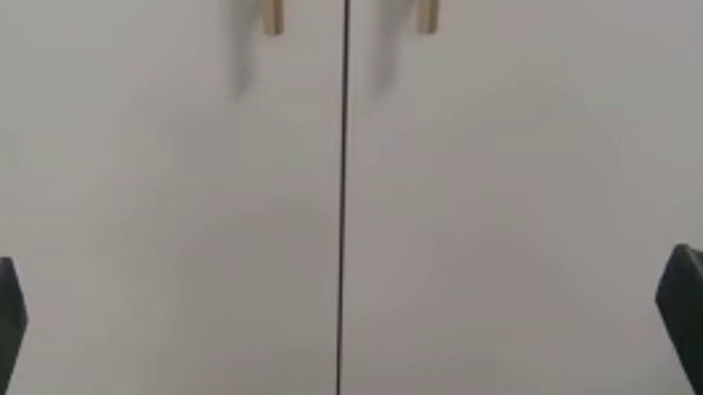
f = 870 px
Input: Report the depth value at the spot at pixel x=375, y=136.
Output: 54.9 cm
Input: Looking at this photo, what's the depth of the spot at pixel x=149, y=78?
Output: 51.5 cm
Input: Does the spot at pixel x=537, y=17 lie beyond 30 cm of the camera?
Output: yes
Input: what's the real distance the spot at pixel x=465, y=295 to the spot at pixel x=187, y=99
Output: 24.3 cm
Input: Range to the spot at pixel x=385, y=335?
Output: 63.9 cm
Input: Please determine how far apart the spot at pixel x=375, y=136 and the spot at pixel x=9, y=86 are.
Output: 22.3 cm
Input: Does the spot at pixel x=187, y=99 fall at a range of less than 30 cm from the camera?
Output: no
